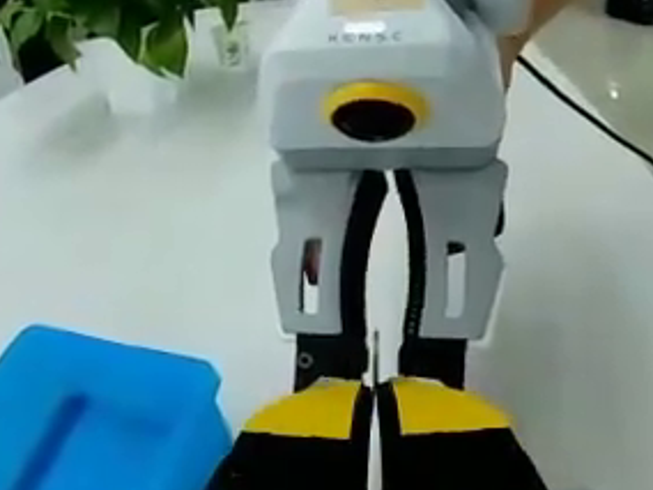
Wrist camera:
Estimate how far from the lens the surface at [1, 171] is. The camera is separated from the surface at [1, 171] by 55.5 cm.
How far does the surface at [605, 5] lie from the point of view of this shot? The scene depth at the surface at [605, 5] is 444.9 cm.
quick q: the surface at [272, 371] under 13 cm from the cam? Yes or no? No
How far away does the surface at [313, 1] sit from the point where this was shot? The range from the camera to the surface at [313, 1] is 11.8 cm.
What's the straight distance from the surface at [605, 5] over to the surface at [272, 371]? Between the surface at [605, 5] and the surface at [272, 371], the distance is 597.4 cm.
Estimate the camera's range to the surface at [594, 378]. From where the picture was taken, the surface at [594, 378] is about 22.0 cm away.
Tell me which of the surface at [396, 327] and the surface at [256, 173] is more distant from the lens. Depth comparison of the surface at [396, 327] and the surface at [256, 173]: the farther is the surface at [256, 173].
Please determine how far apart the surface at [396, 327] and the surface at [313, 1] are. Taking depth into account, the surface at [396, 327] and the surface at [313, 1] are 20.1 cm apart.
